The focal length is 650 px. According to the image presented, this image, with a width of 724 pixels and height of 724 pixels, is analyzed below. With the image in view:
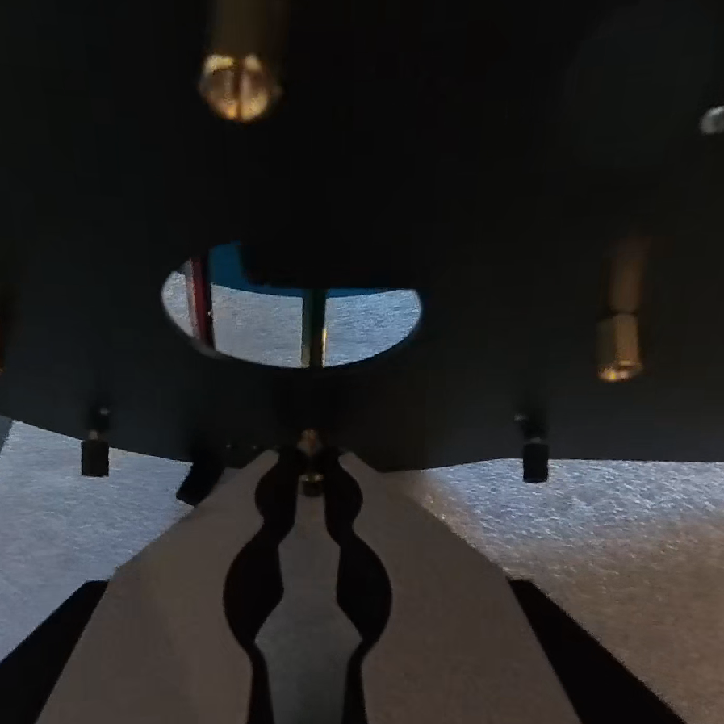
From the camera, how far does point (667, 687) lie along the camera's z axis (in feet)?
0.42

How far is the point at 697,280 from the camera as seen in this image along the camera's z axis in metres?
0.10

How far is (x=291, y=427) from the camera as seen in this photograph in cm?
14.4

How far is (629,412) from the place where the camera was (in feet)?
0.45

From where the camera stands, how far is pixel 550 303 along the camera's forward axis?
0.10m

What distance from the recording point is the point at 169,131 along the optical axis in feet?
0.24

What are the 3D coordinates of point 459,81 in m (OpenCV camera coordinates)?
(0.008, -0.024, 0.069)

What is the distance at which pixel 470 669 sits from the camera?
0.07m

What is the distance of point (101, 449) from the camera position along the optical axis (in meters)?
0.15

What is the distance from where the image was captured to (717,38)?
0.07 metres

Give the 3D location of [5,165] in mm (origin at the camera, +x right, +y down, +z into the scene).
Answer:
(-40, -20, 77)
